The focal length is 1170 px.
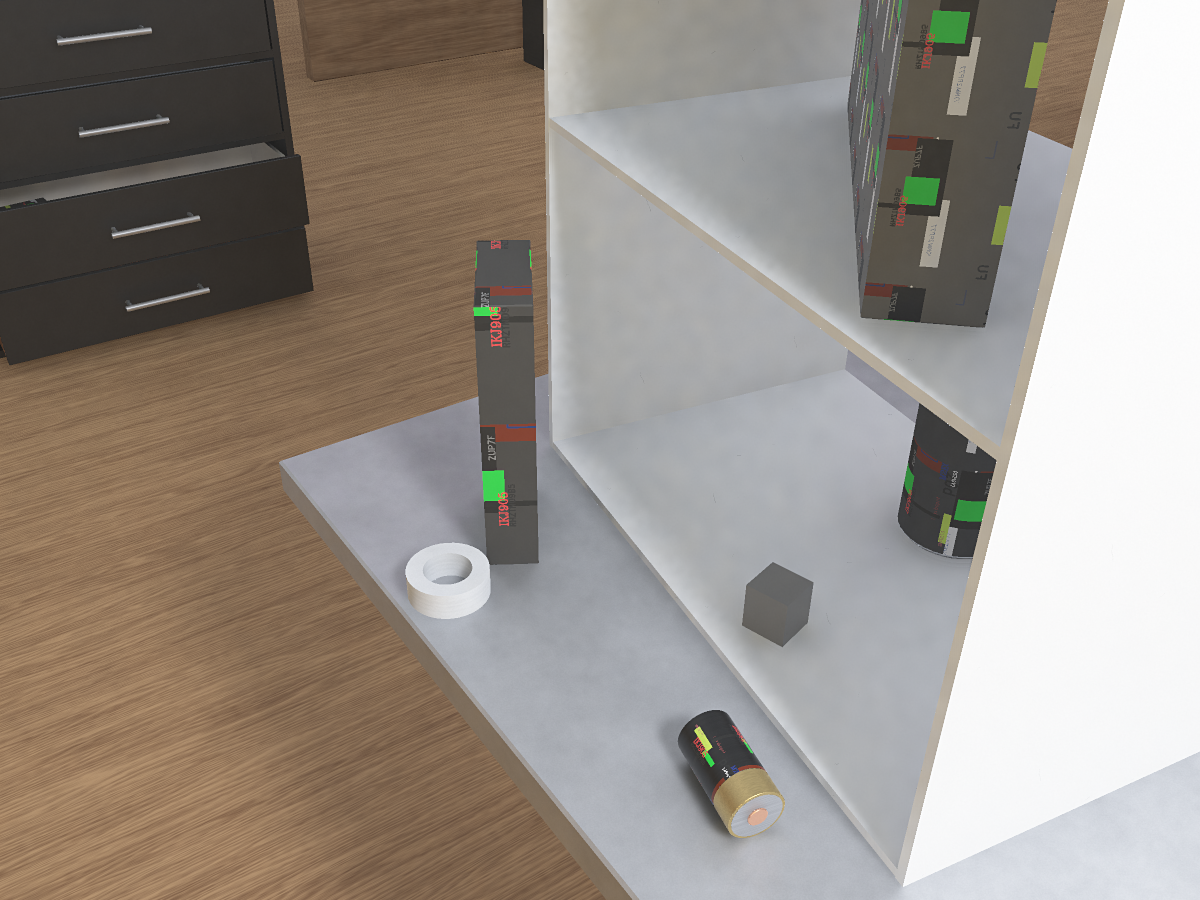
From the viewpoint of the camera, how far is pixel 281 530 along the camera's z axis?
1792 millimetres

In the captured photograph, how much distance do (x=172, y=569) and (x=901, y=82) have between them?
1.48 m

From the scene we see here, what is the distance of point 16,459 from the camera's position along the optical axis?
1943 millimetres

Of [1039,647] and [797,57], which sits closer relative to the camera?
[1039,647]

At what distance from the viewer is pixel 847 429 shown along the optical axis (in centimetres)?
92.5

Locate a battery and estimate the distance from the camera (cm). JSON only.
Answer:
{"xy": [730, 774], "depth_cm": 60.2}

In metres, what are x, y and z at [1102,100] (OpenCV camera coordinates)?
(0.157, -0.109, 0.365)

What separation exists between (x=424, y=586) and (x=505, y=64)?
3472 mm

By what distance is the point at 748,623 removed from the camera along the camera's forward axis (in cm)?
72.9

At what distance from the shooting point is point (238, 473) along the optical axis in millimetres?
1917

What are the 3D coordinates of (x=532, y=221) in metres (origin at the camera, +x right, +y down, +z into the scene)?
(-0.162, -0.550, 2.808)

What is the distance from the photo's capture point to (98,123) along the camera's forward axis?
6.926 ft

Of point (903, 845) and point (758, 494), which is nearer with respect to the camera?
point (903, 845)

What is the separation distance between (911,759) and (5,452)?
5.800 ft

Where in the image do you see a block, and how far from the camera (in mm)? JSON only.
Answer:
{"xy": [777, 604], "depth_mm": 704}

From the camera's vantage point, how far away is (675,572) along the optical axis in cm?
77.6

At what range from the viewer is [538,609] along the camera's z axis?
0.75 m

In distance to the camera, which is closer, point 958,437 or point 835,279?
point 835,279

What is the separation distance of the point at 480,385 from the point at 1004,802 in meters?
0.37
